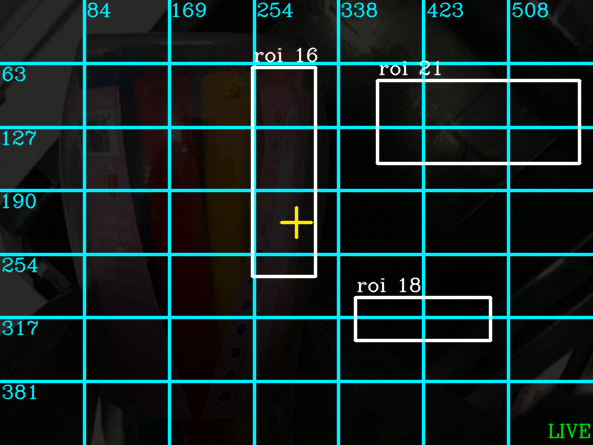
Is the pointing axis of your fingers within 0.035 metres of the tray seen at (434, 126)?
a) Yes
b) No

b

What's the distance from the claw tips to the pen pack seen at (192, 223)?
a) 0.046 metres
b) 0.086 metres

a

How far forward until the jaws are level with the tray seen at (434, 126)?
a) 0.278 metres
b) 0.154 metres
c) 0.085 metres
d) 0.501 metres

c

